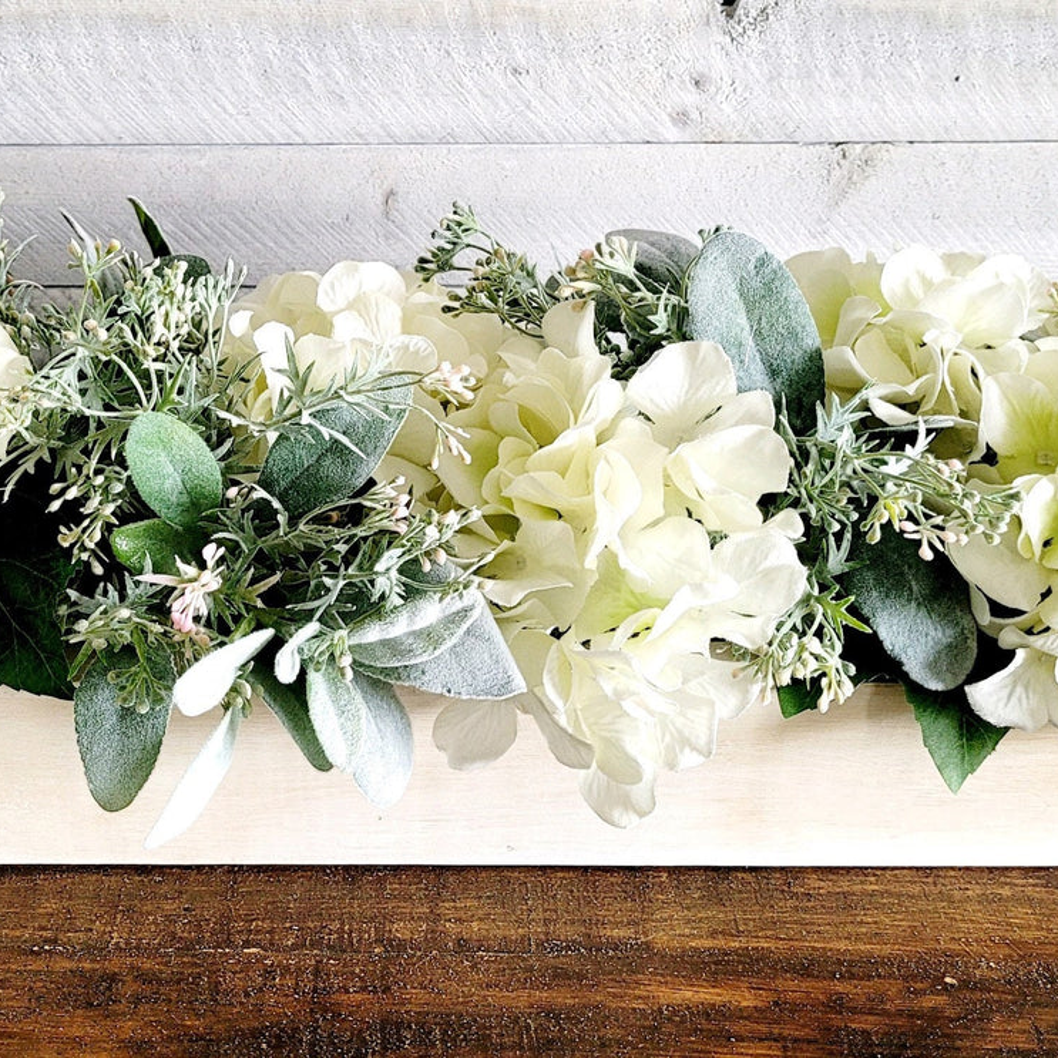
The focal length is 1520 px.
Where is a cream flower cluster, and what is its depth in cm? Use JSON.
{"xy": [621, 554], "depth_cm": 56.9}
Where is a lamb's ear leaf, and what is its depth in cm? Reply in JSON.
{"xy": [756, 322], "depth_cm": 63.2}
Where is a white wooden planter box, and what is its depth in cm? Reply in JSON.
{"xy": [493, 809], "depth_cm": 69.4}
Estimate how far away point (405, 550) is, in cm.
54.1
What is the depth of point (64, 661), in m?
0.60
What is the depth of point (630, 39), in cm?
78.3
